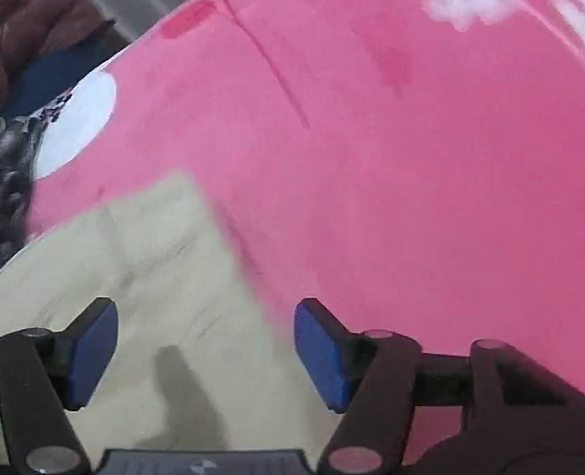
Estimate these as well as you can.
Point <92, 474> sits 56 millimeters from the camera.
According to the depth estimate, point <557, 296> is 155 millimeters from the camera.
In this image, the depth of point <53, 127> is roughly 379 millimeters.
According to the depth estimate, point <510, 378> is 87 millimeters from the camera.
